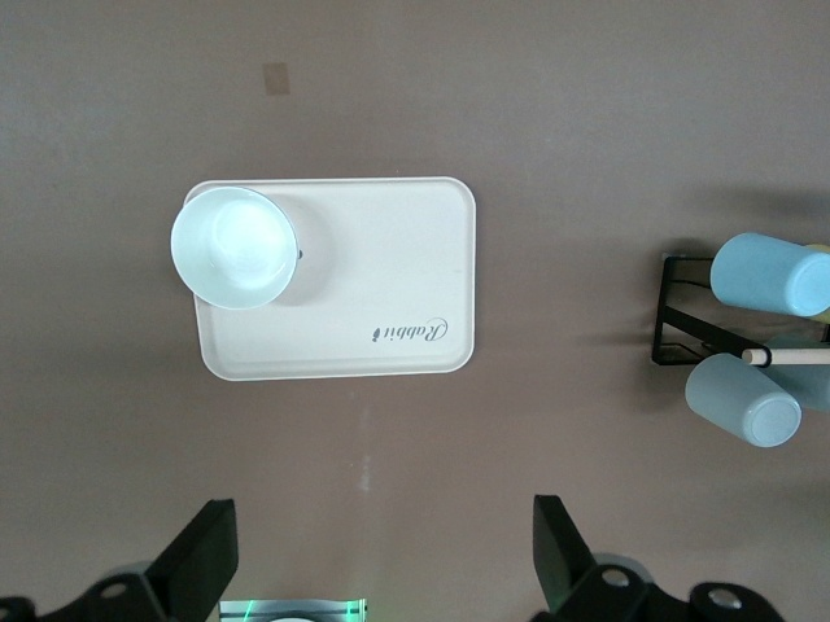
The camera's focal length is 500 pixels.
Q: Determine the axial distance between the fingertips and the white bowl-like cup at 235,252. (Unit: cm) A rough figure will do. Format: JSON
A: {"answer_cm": 37}
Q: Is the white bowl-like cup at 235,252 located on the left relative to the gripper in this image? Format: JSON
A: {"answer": true}
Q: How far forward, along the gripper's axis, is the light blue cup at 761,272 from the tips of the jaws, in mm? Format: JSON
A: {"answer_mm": 296}
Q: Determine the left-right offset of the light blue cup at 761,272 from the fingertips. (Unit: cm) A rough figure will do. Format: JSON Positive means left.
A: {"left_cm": -32}
